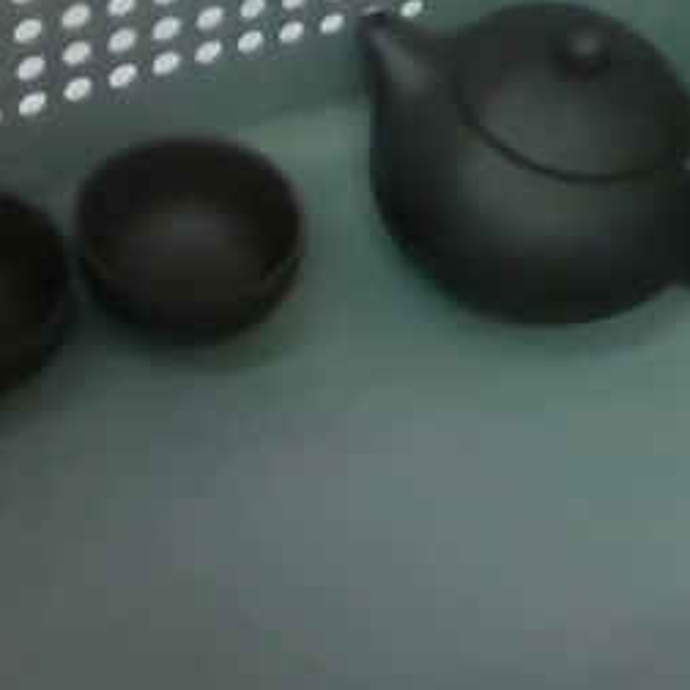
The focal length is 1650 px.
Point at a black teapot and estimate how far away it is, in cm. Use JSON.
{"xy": [551, 176], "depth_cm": 36.3}
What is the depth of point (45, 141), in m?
0.363
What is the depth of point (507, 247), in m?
0.364
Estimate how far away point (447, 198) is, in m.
0.366
